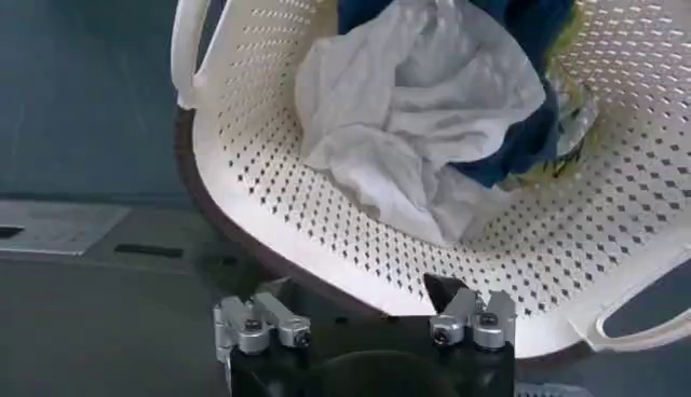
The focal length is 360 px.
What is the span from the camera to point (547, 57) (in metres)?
0.281

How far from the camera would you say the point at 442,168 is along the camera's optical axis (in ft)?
1.030

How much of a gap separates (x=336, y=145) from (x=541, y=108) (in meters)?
0.162

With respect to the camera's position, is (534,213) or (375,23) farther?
(534,213)

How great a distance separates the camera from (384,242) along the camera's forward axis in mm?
322

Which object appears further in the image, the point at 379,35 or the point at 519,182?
the point at 519,182

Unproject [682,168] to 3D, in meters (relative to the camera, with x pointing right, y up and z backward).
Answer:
(0.252, 0.022, -0.263)

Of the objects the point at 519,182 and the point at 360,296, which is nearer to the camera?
the point at 360,296

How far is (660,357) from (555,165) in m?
0.415

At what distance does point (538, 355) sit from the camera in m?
0.282

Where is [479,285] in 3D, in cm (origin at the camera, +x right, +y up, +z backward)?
(12.8, -8.1, -33.4)

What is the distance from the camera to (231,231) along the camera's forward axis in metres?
0.228

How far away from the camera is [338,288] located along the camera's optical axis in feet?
0.833

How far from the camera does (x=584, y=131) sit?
31.8 cm

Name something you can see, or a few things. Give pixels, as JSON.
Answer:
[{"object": "basket", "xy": [325, 237]}]

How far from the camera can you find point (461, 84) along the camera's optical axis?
264 millimetres

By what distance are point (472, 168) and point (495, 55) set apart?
90mm

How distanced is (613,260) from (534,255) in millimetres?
61
